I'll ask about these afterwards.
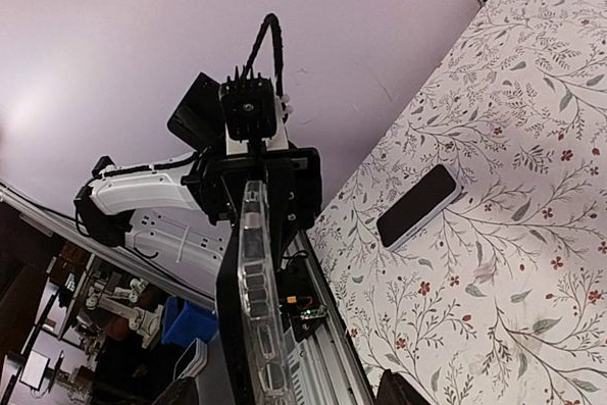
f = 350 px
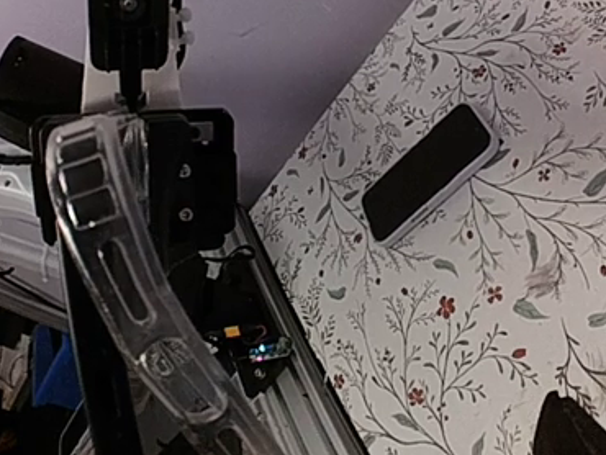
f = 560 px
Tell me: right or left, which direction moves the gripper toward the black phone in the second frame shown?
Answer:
right
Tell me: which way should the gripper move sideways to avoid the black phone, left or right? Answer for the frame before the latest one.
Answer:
left
